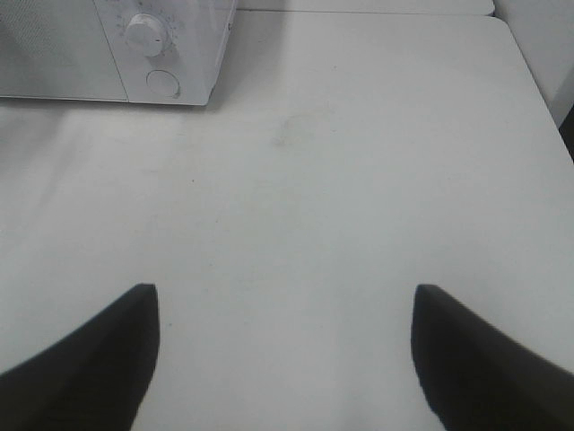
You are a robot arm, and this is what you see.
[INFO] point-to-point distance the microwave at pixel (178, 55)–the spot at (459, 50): 36cm
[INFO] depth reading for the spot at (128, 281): 38cm
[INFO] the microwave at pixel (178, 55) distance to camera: 46cm
